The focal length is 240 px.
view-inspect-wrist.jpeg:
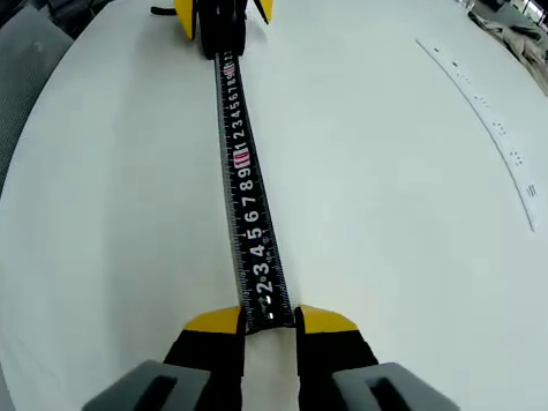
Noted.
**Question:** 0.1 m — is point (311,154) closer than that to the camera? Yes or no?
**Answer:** no

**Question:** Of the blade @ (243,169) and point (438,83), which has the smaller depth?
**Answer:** the blade @ (243,169)

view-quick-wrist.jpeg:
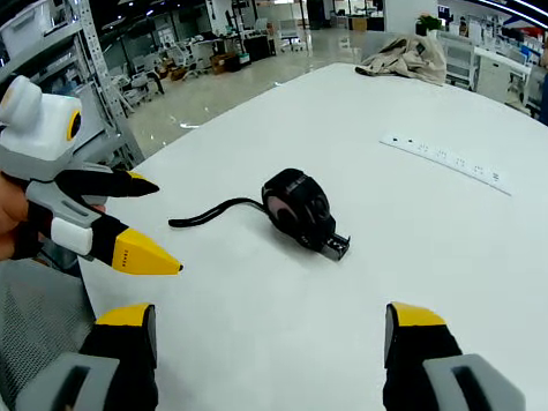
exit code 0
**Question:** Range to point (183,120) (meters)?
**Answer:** 2.647 m

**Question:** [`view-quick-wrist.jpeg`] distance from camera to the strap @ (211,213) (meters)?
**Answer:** 0.374 m

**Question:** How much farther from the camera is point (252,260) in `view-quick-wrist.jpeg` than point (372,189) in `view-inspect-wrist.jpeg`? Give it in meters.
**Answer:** 0.147 m

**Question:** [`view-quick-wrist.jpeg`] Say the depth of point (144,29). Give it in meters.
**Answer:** 4.295 m

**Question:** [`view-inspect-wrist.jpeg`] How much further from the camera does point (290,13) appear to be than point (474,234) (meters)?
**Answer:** 0.111 m

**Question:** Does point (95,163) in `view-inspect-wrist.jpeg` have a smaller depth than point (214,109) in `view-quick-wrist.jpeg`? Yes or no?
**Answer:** yes

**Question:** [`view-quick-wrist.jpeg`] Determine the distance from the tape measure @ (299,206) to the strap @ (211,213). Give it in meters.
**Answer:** 0.167 m

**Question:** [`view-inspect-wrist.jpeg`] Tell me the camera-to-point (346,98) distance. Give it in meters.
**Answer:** 0.192 m

